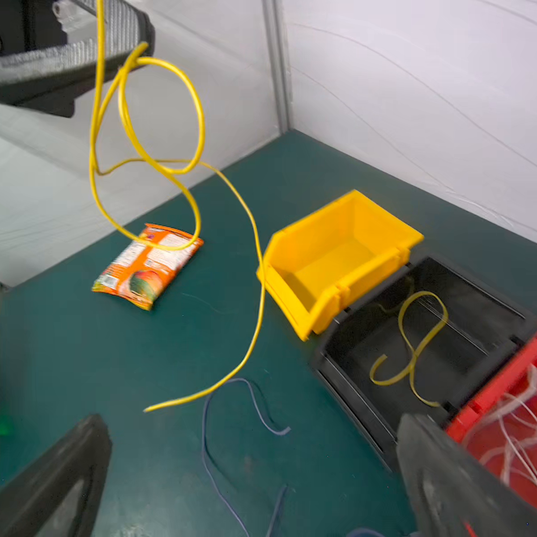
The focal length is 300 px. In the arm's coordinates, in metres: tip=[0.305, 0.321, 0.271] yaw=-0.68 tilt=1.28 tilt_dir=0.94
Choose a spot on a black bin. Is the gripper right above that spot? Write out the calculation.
Black bin: pixel (491, 327)
Where the gripper would land: below the image
Gap right in the image ≈ 0.234 m
Gap up in the image ≈ 0.165 m
Image right, in the arm's axes = (cos(yaw), sin(yaw)) = (cos(-0.68), sin(-0.68)) = (0.778, -0.629)
Image up, in the arm's axes = (-sin(yaw), cos(yaw)) = (0.629, 0.778)
Move = gap right × image right + gap up × image up = 0.234 × (0.778, -0.629) + 0.165 × (0.629, 0.778) = (0.286, -0.019) m
New position = tip + move = (0.305, 0.321) + (0.286, -0.019) = (0.591, 0.302) m
Length of the move = √(0.286² + (-0.019)²) = 0.287 m
Lined up (within 0.02 m)? 0.287 ≥ 0.02, so no
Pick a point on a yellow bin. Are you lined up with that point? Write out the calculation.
Yellow bin: pixel (330, 256)
Where the gripper would land: below the image
Gap right in the image ≈ 0.085 m
Gap up in the image ≈ 0.310 m
Image right, in the arm's axes = (cos(yaw), sin(yaw)) = (cos(-0.68), sin(-0.68)) = (0.778, -0.629)
Image up, in the arm's axes = (-sin(yaw), cos(yaw)) = (0.629, 0.778)
Move = gap right × image right + gap up × image up = 0.085 × (0.778, -0.629) + 0.310 × (0.629, 0.778) = (0.261, 0.188) m
New position = tip + move = (0.305, 0.321) + (0.261, 0.188) = (0.566, 0.509) m
Length of the move = √(0.261² + 0.188²) = 0.322 m
Lined up (within 0.02 m)? 0.322 ≥ 0.02, so no
